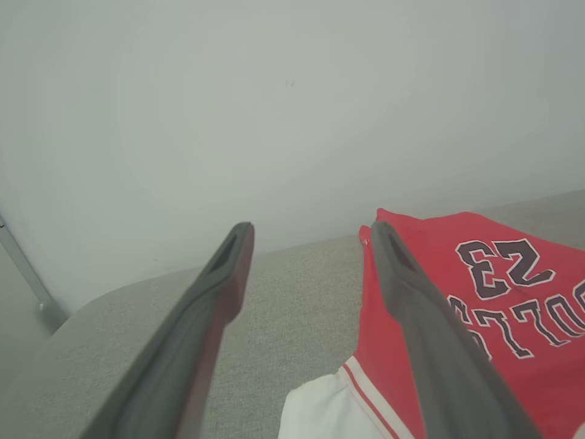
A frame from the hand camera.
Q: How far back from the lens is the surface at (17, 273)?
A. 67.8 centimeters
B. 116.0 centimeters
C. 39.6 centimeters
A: A
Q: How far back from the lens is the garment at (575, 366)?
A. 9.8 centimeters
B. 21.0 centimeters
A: B
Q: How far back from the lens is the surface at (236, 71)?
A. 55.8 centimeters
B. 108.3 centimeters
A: A
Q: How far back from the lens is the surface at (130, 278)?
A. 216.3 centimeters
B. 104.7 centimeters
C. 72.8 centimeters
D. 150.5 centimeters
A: C
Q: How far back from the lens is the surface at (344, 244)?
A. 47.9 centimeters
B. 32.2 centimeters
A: A
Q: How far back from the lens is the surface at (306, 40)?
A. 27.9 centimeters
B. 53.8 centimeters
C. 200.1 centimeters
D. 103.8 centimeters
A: B
